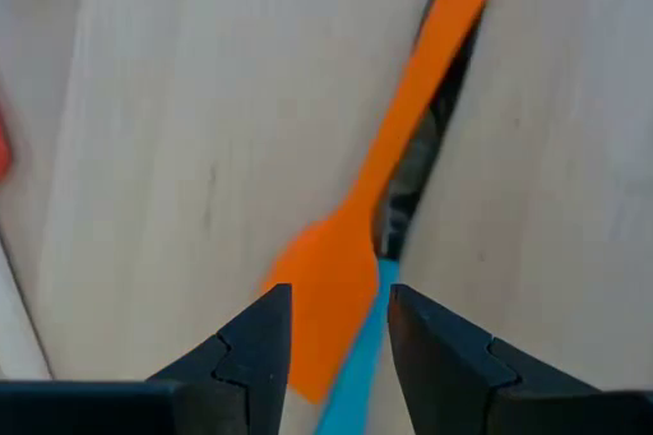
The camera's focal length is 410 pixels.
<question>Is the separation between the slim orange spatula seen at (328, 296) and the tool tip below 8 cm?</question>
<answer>Yes.</answer>
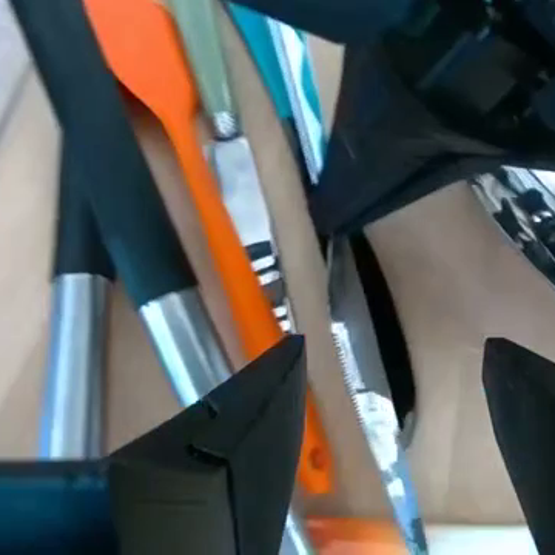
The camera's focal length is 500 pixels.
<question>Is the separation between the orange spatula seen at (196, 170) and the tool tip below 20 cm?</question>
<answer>Yes.</answer>
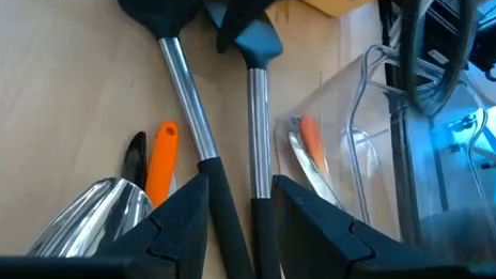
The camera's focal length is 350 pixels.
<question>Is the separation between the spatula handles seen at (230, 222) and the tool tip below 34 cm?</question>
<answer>Yes.</answer>
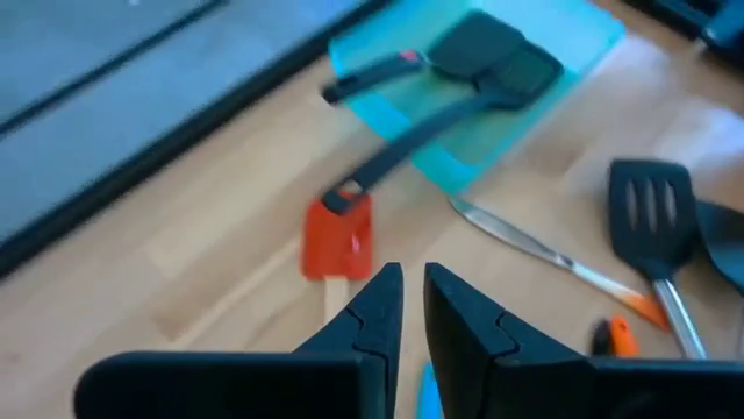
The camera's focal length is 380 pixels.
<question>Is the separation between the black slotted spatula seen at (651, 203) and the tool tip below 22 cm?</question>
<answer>No.</answer>
